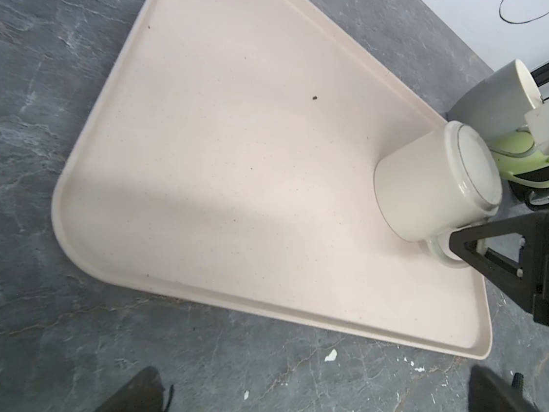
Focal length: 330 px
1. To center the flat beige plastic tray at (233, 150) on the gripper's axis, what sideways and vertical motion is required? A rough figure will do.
2 inches left, 1 inch up
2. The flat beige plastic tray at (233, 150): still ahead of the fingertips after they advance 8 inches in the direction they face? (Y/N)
N
